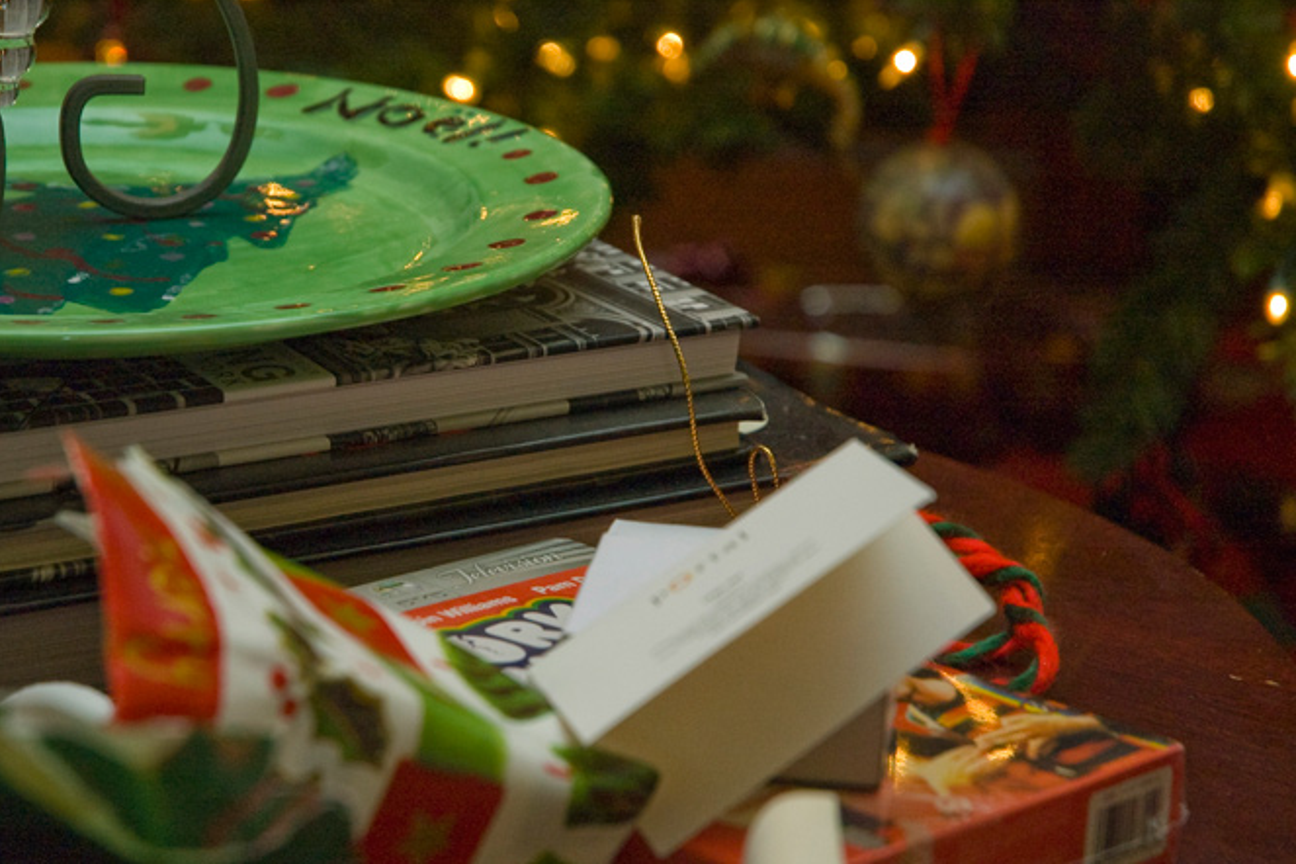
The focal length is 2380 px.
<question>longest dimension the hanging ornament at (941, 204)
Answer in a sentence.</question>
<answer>The span of the hanging ornament at (941, 204) along its longest direction is 4.8 in.</answer>
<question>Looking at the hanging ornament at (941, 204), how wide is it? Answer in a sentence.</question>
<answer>The hanging ornament at (941, 204) is roughly 2.9 in across.</answer>
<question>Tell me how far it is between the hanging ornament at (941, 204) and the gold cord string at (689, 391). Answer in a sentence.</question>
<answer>The real-world distance between the hanging ornament at (941, 204) and the gold cord string at (689, 391) is approximately 21.0 in.</answer>
